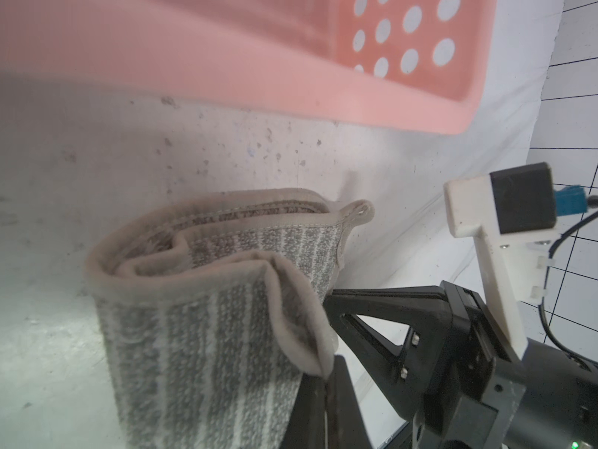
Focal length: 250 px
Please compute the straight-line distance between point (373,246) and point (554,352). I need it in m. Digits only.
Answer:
0.122
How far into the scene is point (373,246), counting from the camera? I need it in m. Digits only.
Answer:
0.208
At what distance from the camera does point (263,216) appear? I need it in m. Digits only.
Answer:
0.134
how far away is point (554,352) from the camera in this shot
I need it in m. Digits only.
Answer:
0.135
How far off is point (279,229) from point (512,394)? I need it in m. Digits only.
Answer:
0.131
